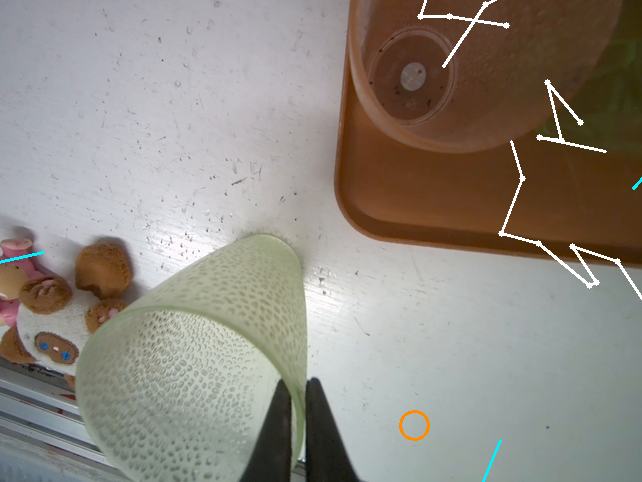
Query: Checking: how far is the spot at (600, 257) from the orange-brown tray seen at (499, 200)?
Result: As the crow flies, the spot at (600, 257) to the orange-brown tray seen at (499, 200) is 6.8 cm.
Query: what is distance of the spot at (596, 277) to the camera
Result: The spot at (596, 277) appears at a camera distance of 18.9 cm.
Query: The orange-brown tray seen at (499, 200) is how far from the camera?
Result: The orange-brown tray seen at (499, 200) appears at a camera distance of 17.4 cm.
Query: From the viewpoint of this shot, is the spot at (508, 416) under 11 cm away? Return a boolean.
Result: False
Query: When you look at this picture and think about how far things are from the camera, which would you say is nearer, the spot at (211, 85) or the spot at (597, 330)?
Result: Looking at the spot at (211, 85) and the spot at (597, 330), what sits nearer the lens is the spot at (211, 85).
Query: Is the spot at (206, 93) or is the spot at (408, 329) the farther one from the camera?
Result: Between the spot at (206, 93) and the spot at (408, 329), the more distant from the lens is the spot at (408, 329).
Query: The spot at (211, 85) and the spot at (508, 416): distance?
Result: The distance of the spot at (211, 85) from the spot at (508, 416) is about 31.0 cm.
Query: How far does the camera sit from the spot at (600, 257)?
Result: Looking through the camera, the spot at (600, 257) is about 17.8 cm away.
